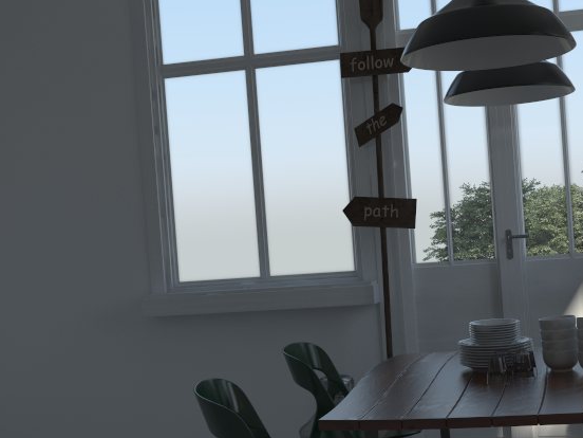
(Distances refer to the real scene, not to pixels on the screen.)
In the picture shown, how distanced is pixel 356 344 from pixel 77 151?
87.0 inches

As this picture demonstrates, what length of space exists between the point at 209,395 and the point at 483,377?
1049mm

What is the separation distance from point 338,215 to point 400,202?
509mm

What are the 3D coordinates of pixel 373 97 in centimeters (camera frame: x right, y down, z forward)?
(49, -71, 555)

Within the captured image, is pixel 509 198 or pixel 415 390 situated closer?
pixel 415 390

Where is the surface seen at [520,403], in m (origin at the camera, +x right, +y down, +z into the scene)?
(0.73, 0.59, 2.93)

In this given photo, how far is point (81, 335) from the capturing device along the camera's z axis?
6247 millimetres

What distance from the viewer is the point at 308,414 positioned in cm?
580

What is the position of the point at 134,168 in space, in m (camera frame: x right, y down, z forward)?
(-0.99, -0.32, 6.14)

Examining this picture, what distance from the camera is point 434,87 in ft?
18.5

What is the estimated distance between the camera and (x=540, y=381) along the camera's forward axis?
10.9ft

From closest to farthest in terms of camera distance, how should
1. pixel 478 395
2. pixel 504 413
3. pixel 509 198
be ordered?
pixel 504 413 < pixel 478 395 < pixel 509 198

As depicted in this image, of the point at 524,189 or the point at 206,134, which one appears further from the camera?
the point at 206,134

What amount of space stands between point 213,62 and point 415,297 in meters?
1.95

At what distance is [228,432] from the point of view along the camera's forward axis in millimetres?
3119

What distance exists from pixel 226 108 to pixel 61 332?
5.99 feet

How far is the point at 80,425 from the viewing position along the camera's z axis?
6.25m

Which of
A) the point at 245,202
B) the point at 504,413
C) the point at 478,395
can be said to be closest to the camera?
the point at 504,413

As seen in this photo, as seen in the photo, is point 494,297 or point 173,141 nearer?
point 494,297

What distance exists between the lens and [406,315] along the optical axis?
562cm

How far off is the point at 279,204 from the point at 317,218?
261 mm

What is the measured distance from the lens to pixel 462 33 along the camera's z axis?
3.18 meters

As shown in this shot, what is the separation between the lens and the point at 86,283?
6.24 meters
